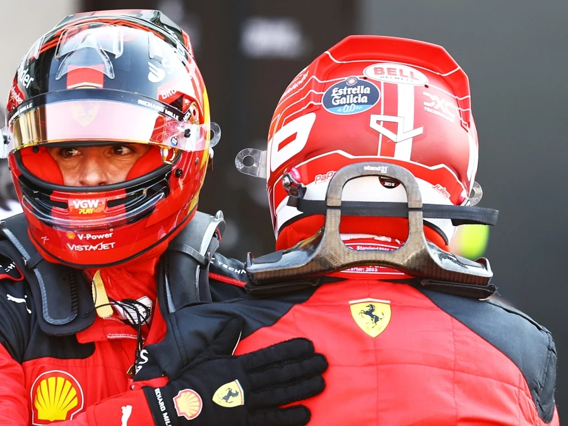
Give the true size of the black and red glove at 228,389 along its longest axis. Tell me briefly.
Approximately 0.25 m.
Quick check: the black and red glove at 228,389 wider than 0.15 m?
no
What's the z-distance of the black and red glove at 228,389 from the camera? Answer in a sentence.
It's 1.30 m away.
